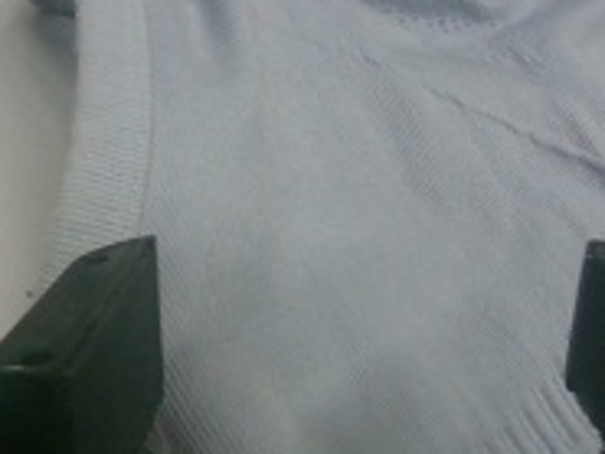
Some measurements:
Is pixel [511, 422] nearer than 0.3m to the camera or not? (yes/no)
Yes
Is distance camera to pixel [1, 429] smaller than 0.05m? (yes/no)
No
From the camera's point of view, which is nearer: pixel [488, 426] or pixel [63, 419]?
Pixel [63, 419]
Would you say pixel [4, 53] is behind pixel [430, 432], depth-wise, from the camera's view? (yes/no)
Yes
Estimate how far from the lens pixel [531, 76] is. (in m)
0.242m
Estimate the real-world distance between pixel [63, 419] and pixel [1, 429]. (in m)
0.006m
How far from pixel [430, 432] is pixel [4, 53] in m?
0.168m
